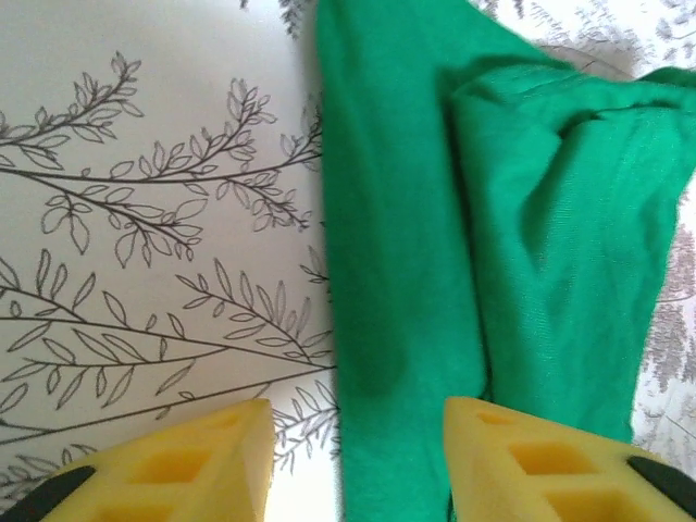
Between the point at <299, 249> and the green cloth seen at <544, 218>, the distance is 0.080 m.
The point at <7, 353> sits 0.069 m from the camera.
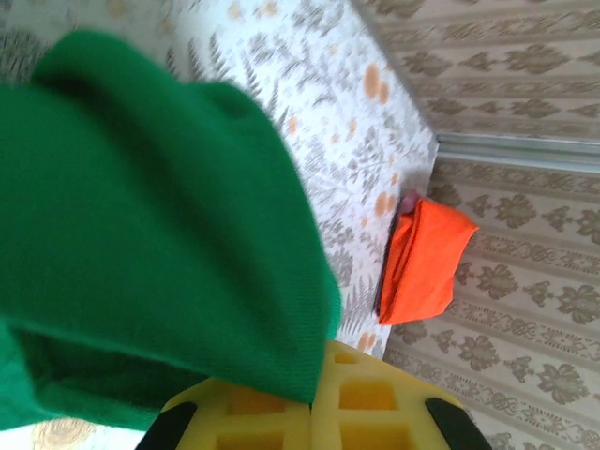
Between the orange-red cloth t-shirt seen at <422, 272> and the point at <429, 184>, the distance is 0.270 m.
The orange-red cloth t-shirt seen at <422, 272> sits 0.599 m from the camera.
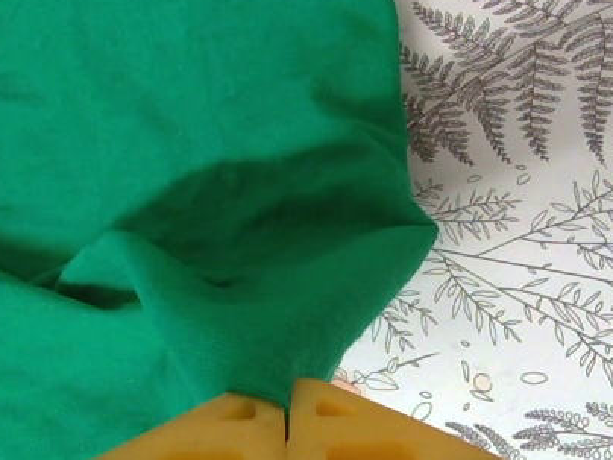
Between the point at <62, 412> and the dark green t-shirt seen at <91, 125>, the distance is 0.129 m.
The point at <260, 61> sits 0.250 m from the camera.
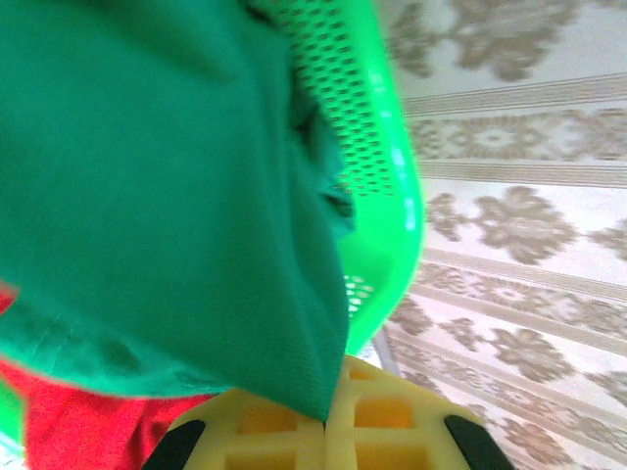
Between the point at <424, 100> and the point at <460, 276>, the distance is 0.164 m.
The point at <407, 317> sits 0.447 m from the camera.
